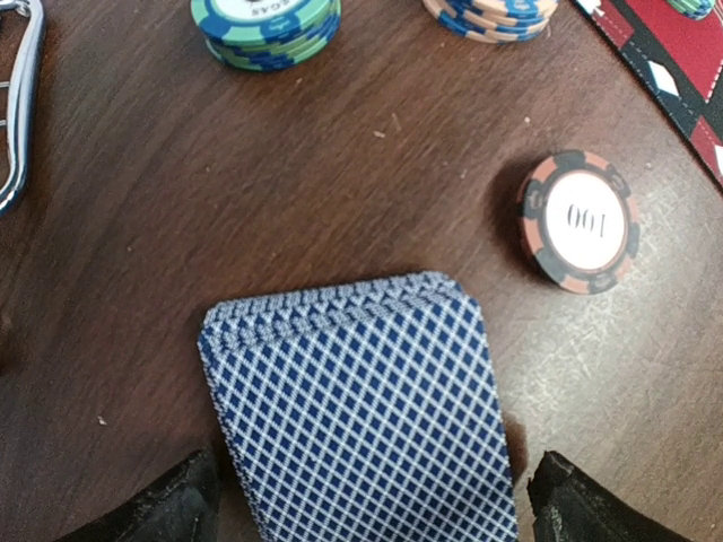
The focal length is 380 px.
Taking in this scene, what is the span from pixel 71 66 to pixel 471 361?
16.5 centimetres

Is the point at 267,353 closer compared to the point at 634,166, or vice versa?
the point at 267,353

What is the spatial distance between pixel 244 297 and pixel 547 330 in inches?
3.32

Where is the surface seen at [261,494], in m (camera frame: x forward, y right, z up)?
(0.079, -0.027, -0.051)

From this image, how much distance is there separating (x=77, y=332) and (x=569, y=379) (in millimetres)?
152

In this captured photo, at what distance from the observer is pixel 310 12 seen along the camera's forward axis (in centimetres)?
7.7

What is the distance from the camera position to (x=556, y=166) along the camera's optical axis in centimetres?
9.0

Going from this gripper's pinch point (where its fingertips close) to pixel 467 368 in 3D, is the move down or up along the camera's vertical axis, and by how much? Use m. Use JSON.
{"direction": "up", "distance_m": 0.034}

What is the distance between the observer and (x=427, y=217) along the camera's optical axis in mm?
99

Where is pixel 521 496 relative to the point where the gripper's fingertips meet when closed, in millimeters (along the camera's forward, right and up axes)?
(7, 46, -14)

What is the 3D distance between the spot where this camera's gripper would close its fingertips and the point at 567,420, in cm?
6.0

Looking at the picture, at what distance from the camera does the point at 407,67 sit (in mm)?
99

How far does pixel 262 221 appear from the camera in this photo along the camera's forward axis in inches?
3.82

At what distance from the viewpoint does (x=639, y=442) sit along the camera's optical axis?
0.334 feet

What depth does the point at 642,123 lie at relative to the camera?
102mm

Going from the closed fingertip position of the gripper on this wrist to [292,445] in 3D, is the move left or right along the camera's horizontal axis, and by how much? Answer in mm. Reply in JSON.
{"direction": "left", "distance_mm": 19}

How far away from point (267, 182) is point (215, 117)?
0.088 feet

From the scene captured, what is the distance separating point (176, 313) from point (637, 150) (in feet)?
0.504

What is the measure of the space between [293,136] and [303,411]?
71 mm

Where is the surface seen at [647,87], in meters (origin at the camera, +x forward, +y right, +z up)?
(0.101, 0.100, 0.071)

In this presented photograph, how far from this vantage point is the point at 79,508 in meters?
0.094

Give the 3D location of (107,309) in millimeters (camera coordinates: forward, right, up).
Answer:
(95, -79, -8)

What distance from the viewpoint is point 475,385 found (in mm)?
82
